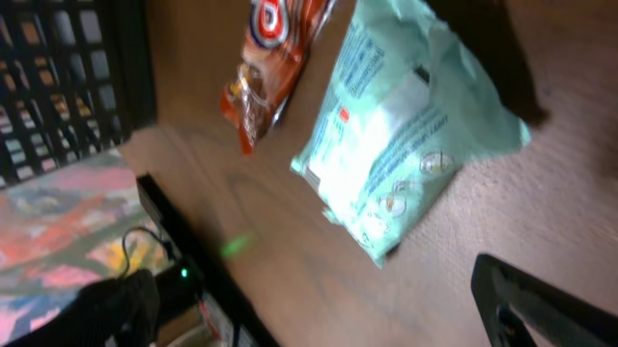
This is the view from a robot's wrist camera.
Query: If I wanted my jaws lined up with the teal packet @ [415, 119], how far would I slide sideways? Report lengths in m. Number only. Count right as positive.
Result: +0.037
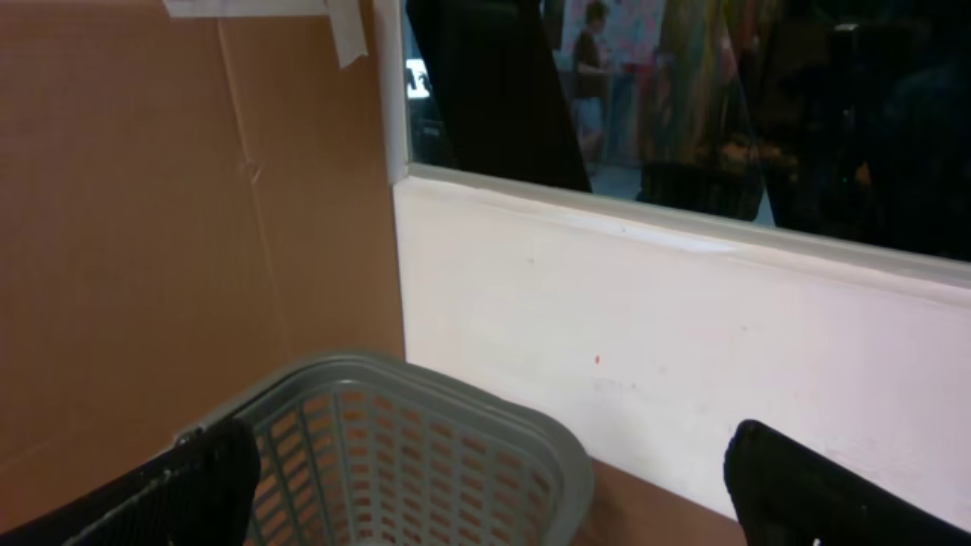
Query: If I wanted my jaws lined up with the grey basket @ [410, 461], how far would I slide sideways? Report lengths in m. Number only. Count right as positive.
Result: -0.077
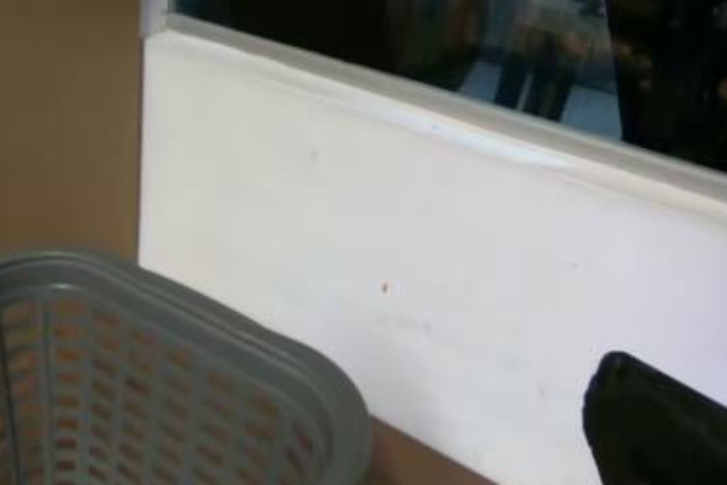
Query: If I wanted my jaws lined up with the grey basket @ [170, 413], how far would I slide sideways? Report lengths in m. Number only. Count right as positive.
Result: -0.082
